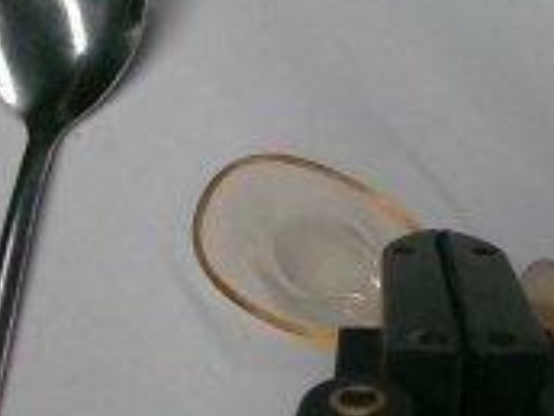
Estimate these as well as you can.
Question: Say which is nearer to the lens: the surface at x=117, y=398 or the surface at x=146, y=85.
Answer: surface at x=117, y=398

Question: How far off is the surface at x=529, y=214 from whoever took this picture, in inches? Number only.
Answer: 4.6

Question: From the camera, how far is the surface at x=288, y=195, in inches? Number only.
Answer: 5.1

Question: Check whether the distance from the camera to the surface at x=265, y=101 exceeds 10 in. Reply YES or NO.
Answer: NO.

Question: Depth of the surface at x=439, y=398 from the viewer, in inches? Number only.
Answer: 2.6

Question: what is distance between the surface at x=265, y=101 and the surface at x=288, y=195
I need it in inches. Number only.
Answer: 0.8

